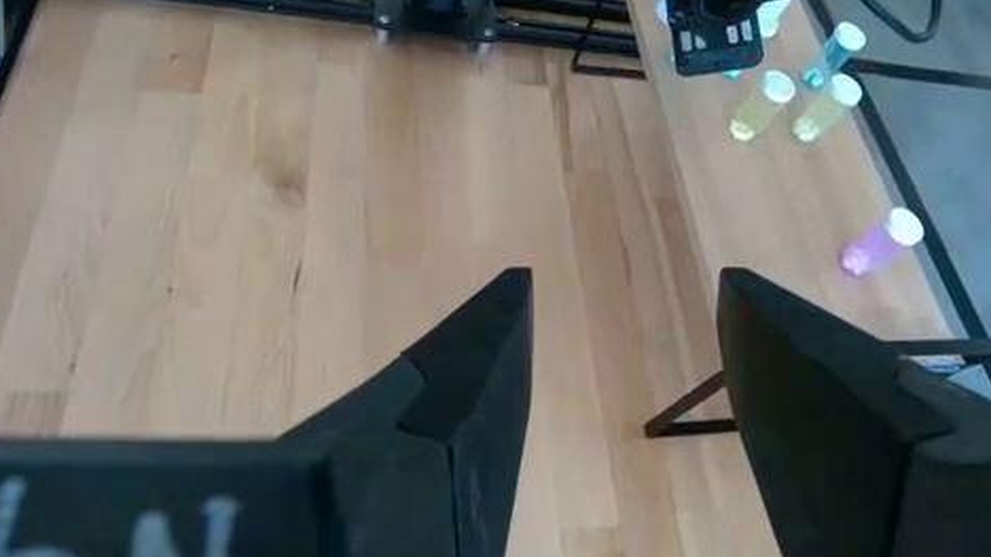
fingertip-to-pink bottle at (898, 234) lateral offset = 232 millimeters to the right
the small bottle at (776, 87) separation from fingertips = 447 millimeters
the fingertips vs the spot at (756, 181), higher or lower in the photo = lower
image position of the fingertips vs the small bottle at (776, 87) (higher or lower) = lower
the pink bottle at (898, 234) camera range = 472 millimeters
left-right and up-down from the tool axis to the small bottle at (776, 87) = 160 millimeters to the right / 54 millimeters down
